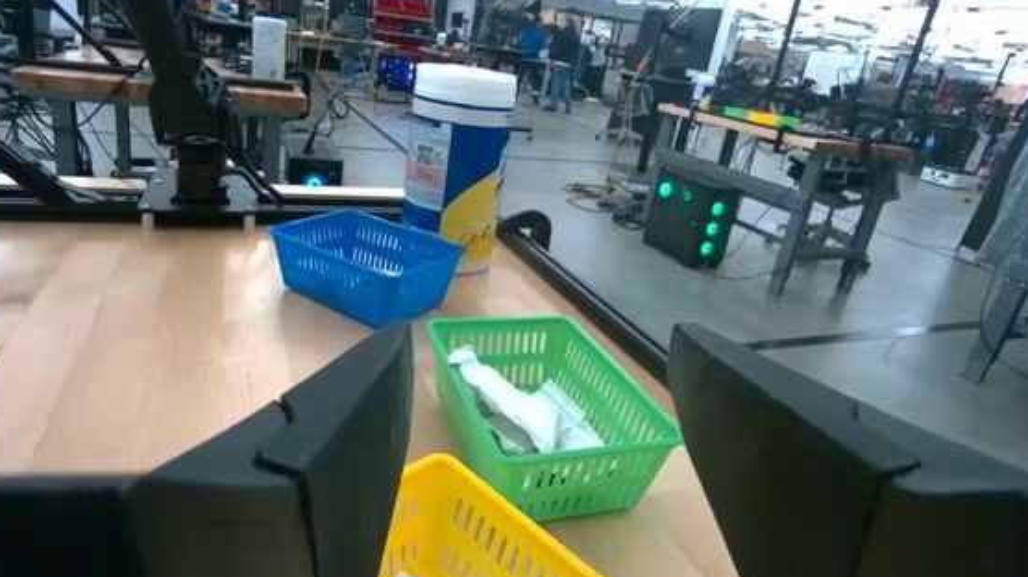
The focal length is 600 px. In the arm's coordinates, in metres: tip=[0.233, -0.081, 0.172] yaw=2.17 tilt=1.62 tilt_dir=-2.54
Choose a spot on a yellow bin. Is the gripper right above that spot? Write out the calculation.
Yellow bin: pixel (466, 542)
Spot straight below the gripper: below the picture
Error right in the picture ≈ 0.008 m
Error up in the picture ≈ 0.122 m
Picture right, in the arm's axes = (cos(yaw), sin(yaw)) = (cos(2.17), sin(2.17)) = (-0.564, 0.826)
Picture up, in the arm's axes = (-sin(yaw), cos(yaw)) = (-0.826, -0.564)
Move = error right × picture right + error up × picture up = 0.008 × (-0.564, 0.826) + 0.122 × (-0.826, -0.564) = (-0.105, -0.062) m
New position = tip + move = (0.233, -0.081) + (-0.105, -0.062) = (0.128, -0.143) m
Distance to move = √((-0.105)² + (-0.062)²) = 0.122 m
Lined up (within 0.02 m)? 0.122 ≥ 0.02, so no
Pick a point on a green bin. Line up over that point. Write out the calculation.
Green bin: pixel (561, 485)
Spot straight below the gripper: below the picture
Error right in the picture ≈ 0.062 m
Error up in the picture ≈ 0.183 m
Picture right, in the arm's axes = (cos(yaw), sin(yaw)) = (cos(2.17), sin(2.17)) = (-0.564, 0.826)
Picture up, in the arm's axes = (-sin(yaw), cos(yaw)) = (-0.826, -0.564)
Move = error right × picture right + error up × picture up = 0.062 × (-0.564, 0.826) + 0.183 × (-0.826, -0.564) = (-0.186, -0.052) m
New position = tip + move = (0.233, -0.081) + (-0.186, -0.052) = (0.047, -0.133) m
Distance to move = √((-0.186)² + (-0.052)²) = 0.193 m
Lined up to begin with (within 0.02 m)? 0.193 ≥ 0.02, so no
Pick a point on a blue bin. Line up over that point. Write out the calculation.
Blue bin: pixel (372, 276)
Spot straight below the gripper: below the picture
Error right in the picture ≈ -0.081 m
Error up in the picture ≈ 0.385 m
Picture right, in the arm's axes = (cos(yaw), sin(yaw)) = (cos(2.17), sin(2.17)) = (-0.564, 0.826)
Picture up, in the arm's axes = (-sin(yaw), cos(yaw)) = (-0.826, -0.564)
Move = error right × picture right + error up × picture up = -0.081 × (-0.564, 0.826) + 0.385 × (-0.826, -0.564) = (-0.272, -0.284) m
New position = tip + move = (0.233, -0.081) + (-0.272, -0.284) = (-0.039, -0.365) m
Distance to move = √((-0.272)² + (-0.284)²) = 0.393 m
Lined up to begin with (within 0.02 m)? 0.393 ≥ 0.02, so no
